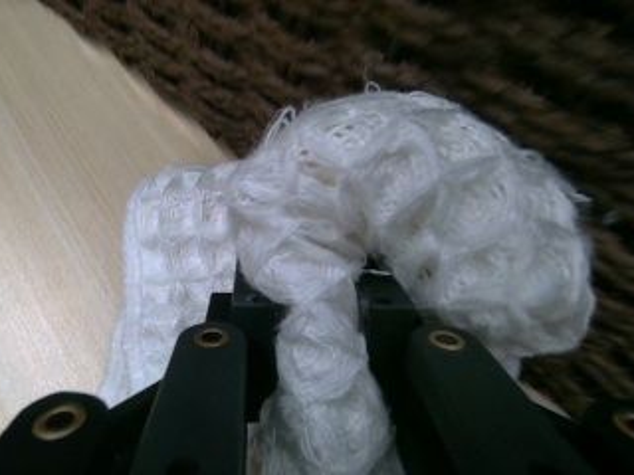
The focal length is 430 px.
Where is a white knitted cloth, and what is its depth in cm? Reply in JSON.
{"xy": [379, 177], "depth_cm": 7.7}
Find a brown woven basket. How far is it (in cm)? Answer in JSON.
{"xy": [563, 70], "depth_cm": 6.1}
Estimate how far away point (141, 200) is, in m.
0.119
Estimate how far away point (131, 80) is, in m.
0.165
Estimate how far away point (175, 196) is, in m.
0.116
